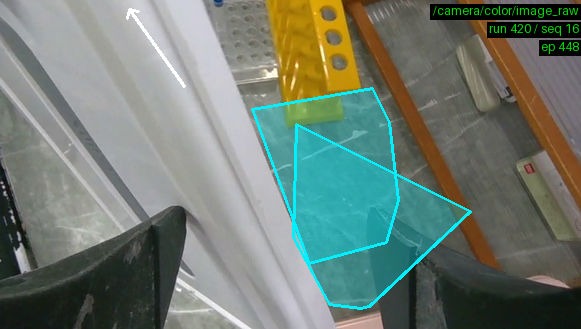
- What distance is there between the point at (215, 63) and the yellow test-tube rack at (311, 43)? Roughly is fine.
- Looks like 36cm.
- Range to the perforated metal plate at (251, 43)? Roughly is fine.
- Estimated at 52cm.
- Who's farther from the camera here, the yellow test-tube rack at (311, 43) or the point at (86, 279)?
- That's the yellow test-tube rack at (311, 43).
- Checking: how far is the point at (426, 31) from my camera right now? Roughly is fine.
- 55cm, roughly.
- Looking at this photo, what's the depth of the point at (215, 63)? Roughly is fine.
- Roughly 10cm.
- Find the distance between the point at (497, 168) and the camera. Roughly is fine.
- About 51cm from the camera.
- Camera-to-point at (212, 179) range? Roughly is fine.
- About 11cm from the camera.
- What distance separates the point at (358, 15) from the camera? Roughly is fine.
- I'd say 52cm.
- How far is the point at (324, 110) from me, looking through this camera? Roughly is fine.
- The camera is 49cm from the point at (324, 110).
